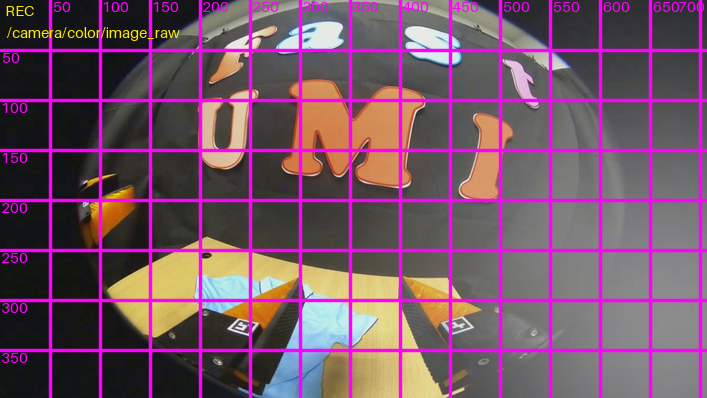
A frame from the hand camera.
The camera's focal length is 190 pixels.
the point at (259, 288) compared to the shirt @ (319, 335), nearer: the shirt @ (319, 335)
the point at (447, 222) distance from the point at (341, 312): 41.3 centimetres
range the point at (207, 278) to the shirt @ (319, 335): 38.4 centimetres
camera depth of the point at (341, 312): 38.6 centimetres
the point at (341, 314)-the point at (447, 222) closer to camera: the point at (341, 314)
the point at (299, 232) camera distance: 56.3 centimetres
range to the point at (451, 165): 44.9 centimetres
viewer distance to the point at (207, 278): 37.8 centimetres
